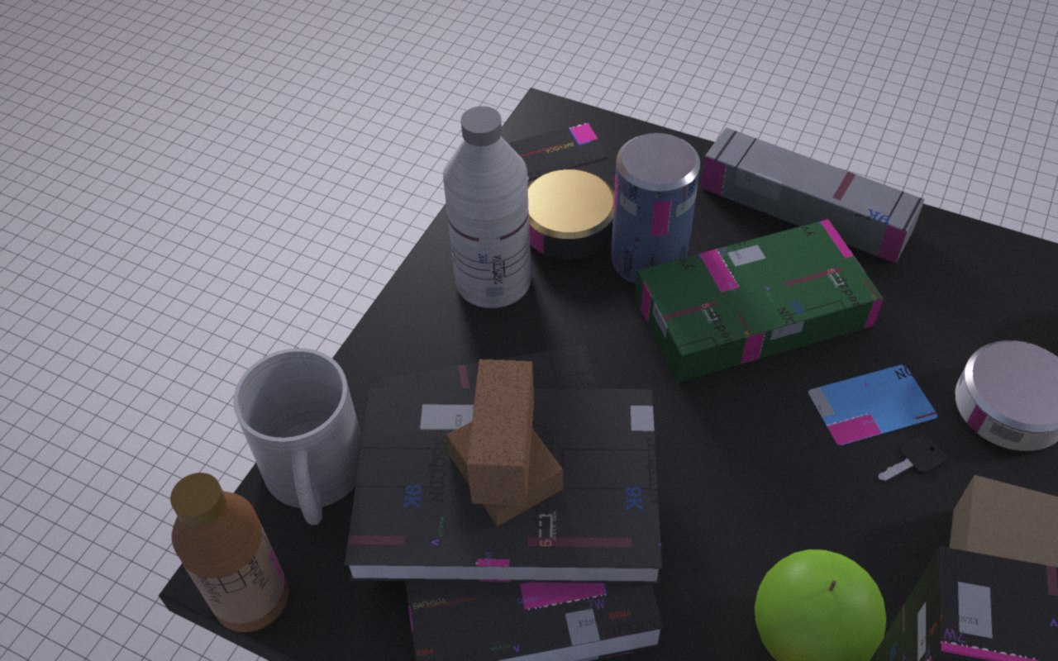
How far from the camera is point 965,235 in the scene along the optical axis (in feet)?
3.127

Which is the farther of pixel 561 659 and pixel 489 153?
pixel 489 153

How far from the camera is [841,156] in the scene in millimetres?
2084

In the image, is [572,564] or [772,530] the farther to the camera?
[772,530]

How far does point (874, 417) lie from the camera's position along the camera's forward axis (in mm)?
837

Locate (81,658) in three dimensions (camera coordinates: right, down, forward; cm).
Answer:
(-62.5, 45.9, 150.1)

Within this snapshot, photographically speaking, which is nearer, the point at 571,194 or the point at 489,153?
the point at 489,153

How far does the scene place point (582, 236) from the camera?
3.021 ft

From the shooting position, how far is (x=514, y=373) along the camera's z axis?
2.318ft

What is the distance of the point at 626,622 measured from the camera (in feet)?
2.317

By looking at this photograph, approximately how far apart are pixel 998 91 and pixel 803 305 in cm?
159.1

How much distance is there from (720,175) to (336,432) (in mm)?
434

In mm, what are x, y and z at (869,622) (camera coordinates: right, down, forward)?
(212, 182, 668)

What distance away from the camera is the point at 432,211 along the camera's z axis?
6.624 ft

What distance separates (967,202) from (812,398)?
132.6 centimetres

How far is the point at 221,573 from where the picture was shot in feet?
2.201

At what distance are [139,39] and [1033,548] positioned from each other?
2.184 m

